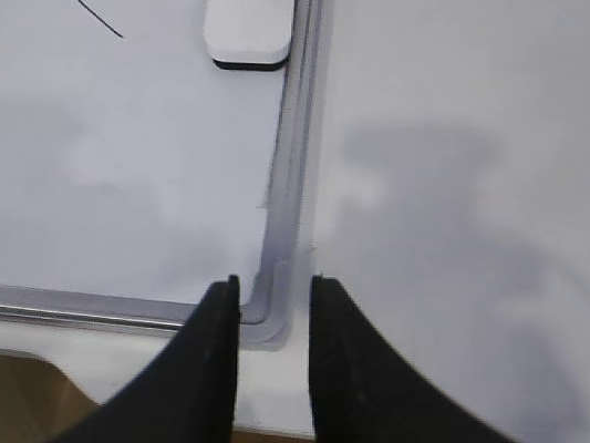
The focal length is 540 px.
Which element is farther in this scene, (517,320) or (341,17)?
(341,17)

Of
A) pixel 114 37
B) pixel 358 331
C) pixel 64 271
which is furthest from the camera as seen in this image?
pixel 114 37

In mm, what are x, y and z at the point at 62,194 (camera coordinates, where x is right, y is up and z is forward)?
(-146, 17, 338)

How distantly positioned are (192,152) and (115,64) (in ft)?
0.32

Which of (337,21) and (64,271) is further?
(337,21)

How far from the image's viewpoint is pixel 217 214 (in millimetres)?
336

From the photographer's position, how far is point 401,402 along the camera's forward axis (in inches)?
2.96

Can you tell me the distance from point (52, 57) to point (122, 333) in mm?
220

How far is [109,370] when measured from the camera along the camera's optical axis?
0.29 metres

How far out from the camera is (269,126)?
14.48 inches

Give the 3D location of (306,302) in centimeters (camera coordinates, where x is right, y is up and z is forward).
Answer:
(0.6, -4.8, 32.2)

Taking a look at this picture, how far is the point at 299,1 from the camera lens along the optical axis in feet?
1.39

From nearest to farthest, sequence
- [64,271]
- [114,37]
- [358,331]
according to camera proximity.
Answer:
[358,331], [64,271], [114,37]

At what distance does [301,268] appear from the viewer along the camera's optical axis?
1.084 feet

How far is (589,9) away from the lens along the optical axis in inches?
17.10

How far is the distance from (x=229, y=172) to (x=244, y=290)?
0.270 feet

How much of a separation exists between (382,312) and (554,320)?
3.84 inches

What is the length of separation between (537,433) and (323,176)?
7.39 inches

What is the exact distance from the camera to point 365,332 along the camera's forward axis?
0.310 ft

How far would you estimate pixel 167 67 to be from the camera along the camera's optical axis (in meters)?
0.39

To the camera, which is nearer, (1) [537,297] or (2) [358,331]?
(2) [358,331]

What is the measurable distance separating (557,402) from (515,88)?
216 mm

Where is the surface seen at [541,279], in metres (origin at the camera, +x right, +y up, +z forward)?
(0.147, -0.034, 0.333)
